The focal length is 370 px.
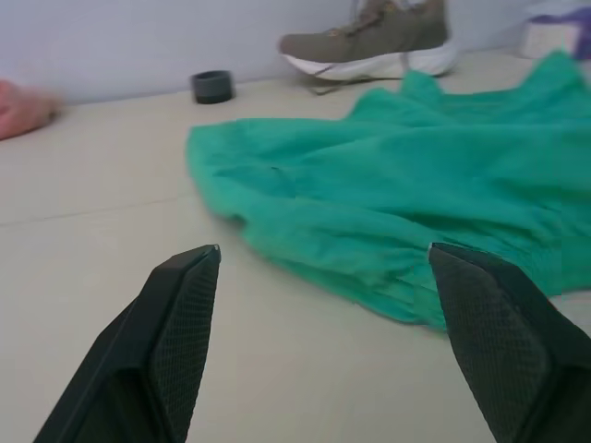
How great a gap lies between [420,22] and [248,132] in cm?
34.6

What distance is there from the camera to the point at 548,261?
7.76 inches

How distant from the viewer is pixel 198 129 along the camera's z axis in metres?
0.354

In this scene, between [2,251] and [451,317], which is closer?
[451,317]

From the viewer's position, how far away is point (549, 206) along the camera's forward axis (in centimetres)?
21.0

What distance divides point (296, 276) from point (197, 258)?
13.8 cm

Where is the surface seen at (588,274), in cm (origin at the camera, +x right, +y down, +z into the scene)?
(15.8, 2.8, 19.3)

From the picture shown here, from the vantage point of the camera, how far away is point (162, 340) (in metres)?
0.063

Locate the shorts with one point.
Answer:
(416, 194)

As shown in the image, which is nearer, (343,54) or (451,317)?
(451,317)

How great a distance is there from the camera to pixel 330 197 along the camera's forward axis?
248 millimetres

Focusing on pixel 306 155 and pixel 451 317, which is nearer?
pixel 451 317

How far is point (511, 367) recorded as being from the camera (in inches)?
2.61

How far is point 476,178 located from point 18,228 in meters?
0.351

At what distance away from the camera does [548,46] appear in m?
0.562

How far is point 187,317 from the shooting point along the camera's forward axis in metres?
0.076

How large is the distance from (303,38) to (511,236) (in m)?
0.445

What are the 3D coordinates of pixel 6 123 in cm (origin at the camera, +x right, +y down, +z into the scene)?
(-38.0, -13.1, 47.1)
